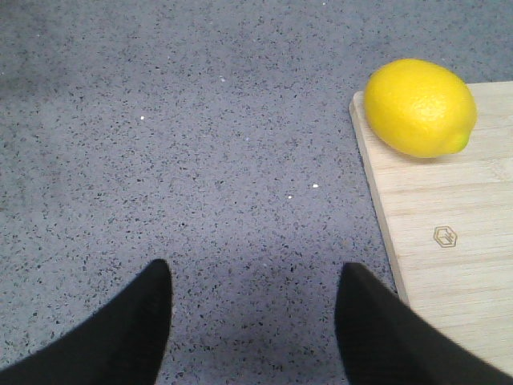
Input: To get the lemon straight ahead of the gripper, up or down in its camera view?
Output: up
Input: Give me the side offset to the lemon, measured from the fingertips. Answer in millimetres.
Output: right 116 millimeters
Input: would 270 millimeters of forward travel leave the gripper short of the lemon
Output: no
